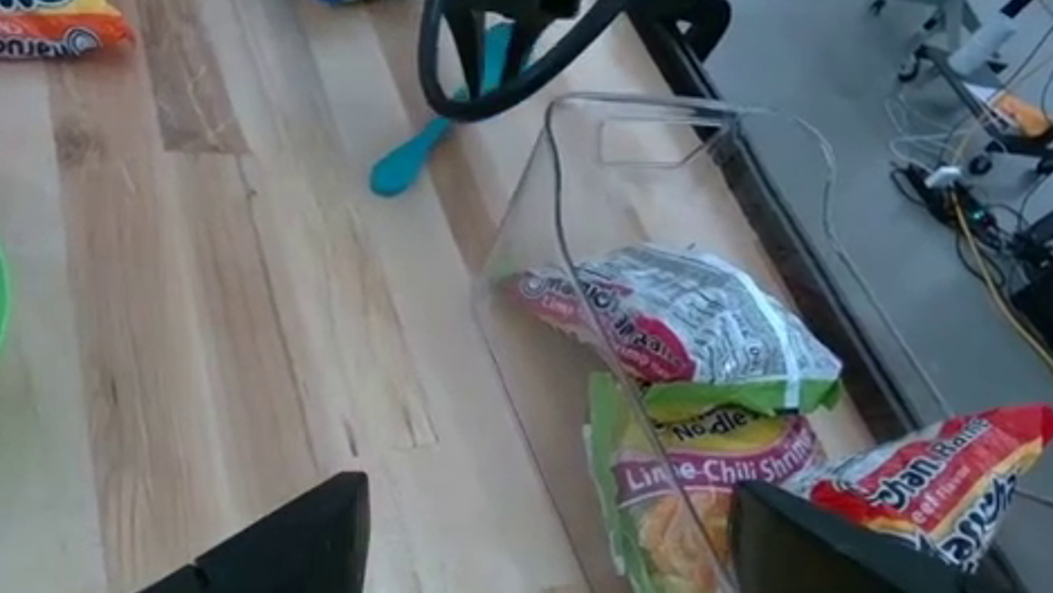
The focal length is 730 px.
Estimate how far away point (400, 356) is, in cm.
32.8
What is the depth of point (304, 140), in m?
0.37
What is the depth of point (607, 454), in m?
0.30
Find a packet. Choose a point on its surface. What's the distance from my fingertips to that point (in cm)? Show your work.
Where the fingertips would meet: at (555, 509), depth ≈ 10.9 cm
Packet: at (701, 331), depth ≈ 29.3 cm
Ahead = object depth - fingertip depth = 29.3 - 10.9 = 18.4 cm
Right of the fingertips ≈ 7.7 cm
Down from the fingertips ≈ -4.0 cm
Distance = √(ahead² + right² + down²) = √(18.4² + 7.7² + (-4.0)²) = 20.3 cm
